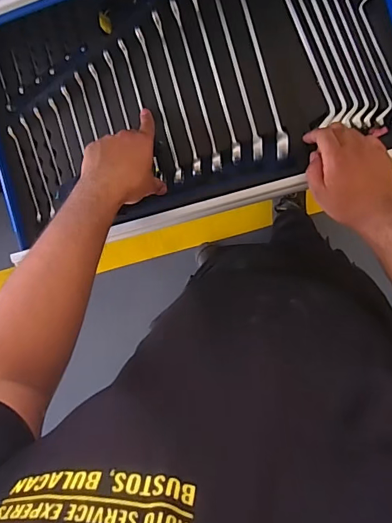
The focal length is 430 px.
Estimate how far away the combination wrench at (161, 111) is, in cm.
60.4
